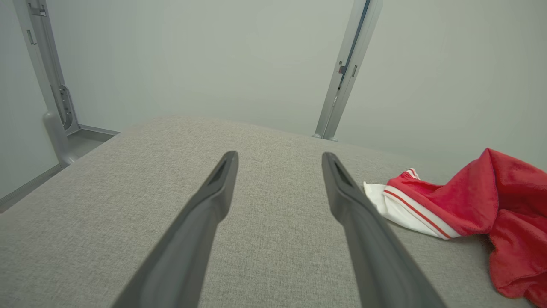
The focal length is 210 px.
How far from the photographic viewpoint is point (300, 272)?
0.198 meters

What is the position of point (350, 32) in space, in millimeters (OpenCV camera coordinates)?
(229, -344, 617)

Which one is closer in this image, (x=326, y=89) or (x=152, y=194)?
(x=152, y=194)

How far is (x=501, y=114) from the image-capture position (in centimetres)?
68.5

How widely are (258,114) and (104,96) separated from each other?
600 millimetres

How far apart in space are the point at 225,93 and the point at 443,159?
855 millimetres

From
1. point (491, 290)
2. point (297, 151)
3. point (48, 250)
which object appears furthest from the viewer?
point (297, 151)

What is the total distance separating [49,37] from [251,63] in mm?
714

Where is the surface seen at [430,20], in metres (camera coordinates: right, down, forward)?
(0.453, -0.367, 0.582)

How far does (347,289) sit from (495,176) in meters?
0.235

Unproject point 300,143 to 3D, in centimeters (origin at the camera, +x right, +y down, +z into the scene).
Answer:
(5.5, -0.9, 42.0)

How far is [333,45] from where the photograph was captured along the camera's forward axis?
63.9cm

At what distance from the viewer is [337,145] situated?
1.472 ft

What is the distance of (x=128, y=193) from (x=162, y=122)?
0.212 m

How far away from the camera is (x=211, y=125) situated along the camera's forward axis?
0.430m

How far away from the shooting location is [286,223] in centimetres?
24.1

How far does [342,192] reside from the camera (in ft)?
0.264

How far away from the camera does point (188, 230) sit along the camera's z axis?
64 mm

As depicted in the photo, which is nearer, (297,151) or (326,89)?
(297,151)

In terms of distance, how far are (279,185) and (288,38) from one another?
1.717 ft

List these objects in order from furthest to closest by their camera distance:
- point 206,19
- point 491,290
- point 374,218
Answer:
1. point 206,19
2. point 491,290
3. point 374,218

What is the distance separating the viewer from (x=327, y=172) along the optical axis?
9.7 cm

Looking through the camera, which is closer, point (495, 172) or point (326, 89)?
point (495, 172)
